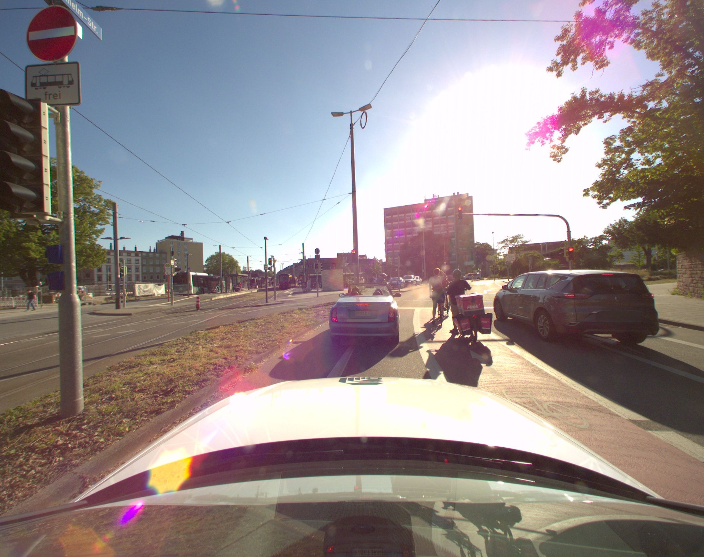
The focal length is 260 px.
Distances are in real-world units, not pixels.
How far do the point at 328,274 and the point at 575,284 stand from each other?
99.6 ft

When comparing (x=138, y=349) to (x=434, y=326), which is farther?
(x=434, y=326)

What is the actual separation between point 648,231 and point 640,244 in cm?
90

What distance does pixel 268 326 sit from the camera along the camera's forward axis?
7888 millimetres

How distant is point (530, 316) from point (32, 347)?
524 inches

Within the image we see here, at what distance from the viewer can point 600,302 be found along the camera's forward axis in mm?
5295

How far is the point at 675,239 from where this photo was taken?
12.9m

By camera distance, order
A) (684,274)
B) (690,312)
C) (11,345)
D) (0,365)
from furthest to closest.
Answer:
(684,274)
(690,312)
(11,345)
(0,365)

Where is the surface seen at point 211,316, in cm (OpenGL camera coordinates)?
(-717, -190, -1296)

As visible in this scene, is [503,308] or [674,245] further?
[674,245]

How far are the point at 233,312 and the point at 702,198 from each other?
24.1m

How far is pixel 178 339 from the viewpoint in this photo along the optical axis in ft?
22.2

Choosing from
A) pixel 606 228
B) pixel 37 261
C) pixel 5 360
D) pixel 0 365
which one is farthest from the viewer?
pixel 606 228

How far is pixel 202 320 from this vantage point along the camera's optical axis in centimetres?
1156

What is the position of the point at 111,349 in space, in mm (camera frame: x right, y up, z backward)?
(-6161, -1805, -6616)

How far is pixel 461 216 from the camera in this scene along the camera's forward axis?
1661 centimetres

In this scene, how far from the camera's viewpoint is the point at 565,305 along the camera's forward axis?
558 cm

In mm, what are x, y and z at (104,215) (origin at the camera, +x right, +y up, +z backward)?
(-43835, 10569, -45831)

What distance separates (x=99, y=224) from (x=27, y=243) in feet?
53.4

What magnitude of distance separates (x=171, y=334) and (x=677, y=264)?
26.4 m

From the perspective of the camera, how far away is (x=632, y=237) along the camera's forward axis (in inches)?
568

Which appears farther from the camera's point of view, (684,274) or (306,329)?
(684,274)

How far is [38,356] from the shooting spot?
6074 millimetres
